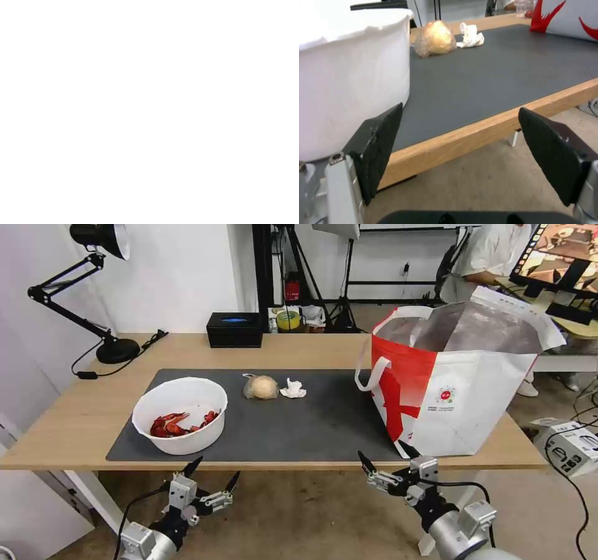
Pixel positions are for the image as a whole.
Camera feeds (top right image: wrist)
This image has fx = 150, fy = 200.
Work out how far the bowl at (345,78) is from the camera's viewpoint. 0.130m
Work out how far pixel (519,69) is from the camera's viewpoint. 0.292m
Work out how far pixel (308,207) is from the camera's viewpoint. 0.069m
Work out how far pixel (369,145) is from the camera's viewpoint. 0.082m
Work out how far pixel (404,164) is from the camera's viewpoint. 0.162m
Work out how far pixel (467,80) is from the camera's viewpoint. 0.271m
